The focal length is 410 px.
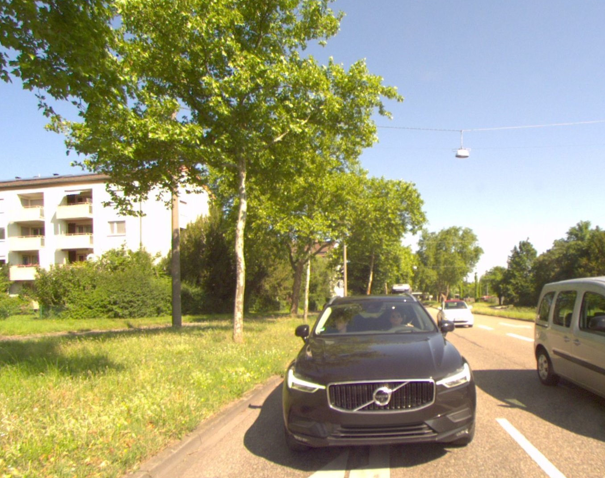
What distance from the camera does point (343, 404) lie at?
3317 millimetres

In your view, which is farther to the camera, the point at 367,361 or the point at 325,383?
the point at 367,361

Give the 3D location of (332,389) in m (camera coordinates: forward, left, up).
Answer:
(3.36, -0.27, -1.29)

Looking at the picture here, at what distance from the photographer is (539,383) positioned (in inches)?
243

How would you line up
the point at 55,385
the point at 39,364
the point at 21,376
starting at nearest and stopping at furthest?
the point at 55,385
the point at 21,376
the point at 39,364

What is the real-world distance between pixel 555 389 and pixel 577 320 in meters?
1.48

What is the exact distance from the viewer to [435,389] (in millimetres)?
3291

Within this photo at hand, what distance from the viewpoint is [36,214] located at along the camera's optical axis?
4336 centimetres

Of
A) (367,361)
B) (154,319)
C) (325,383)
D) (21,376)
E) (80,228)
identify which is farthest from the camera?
(80,228)

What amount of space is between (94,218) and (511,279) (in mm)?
63877

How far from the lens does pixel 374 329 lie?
667cm

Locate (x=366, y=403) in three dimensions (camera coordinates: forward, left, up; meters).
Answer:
(3.33, -0.56, -1.43)

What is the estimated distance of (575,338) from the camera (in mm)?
4794

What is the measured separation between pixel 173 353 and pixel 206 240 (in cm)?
2997

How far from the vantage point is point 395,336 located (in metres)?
5.65

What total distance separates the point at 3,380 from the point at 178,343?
585 cm

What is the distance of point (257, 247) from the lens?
92.8 feet

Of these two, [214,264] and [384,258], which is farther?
[384,258]

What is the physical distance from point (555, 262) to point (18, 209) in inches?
2311

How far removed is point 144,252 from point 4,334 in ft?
50.0

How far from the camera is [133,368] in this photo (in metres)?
9.40

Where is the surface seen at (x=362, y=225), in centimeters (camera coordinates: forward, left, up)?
(2755, -422, 85)

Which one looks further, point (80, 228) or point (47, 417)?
point (80, 228)
